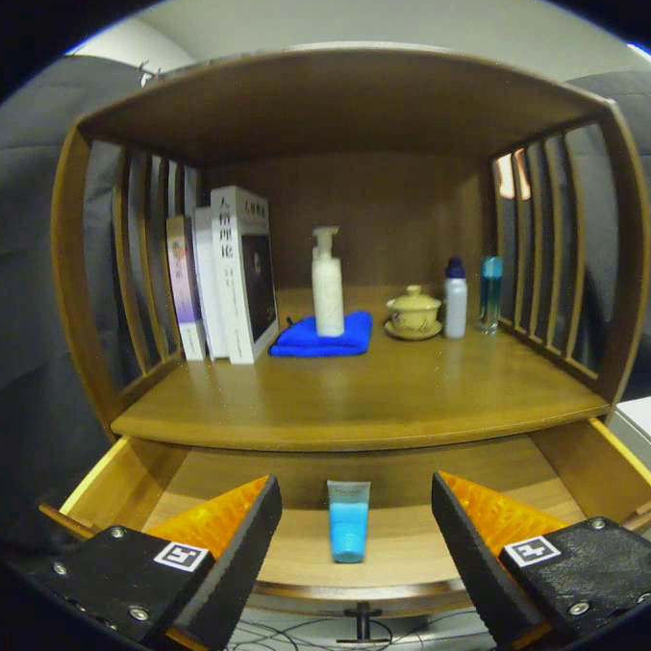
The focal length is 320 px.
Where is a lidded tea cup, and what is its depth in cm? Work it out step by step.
Location: (413, 312)
Edge pixels: (388, 312), (438, 312)
Apparent size = 438 - 388 = 50 px
Real size: about 7.5 cm
Depth = focal length * real size / apparent size = 320 * 7.5 / 50 = 48.0 cm
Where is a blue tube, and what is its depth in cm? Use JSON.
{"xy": [348, 520], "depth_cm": 25.2}
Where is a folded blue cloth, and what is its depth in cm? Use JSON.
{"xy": [324, 346], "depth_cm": 42.8}
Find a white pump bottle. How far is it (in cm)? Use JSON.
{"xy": [328, 282], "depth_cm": 44.0}
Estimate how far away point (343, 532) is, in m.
0.237
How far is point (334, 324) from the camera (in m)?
0.466
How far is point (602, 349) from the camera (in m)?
0.264
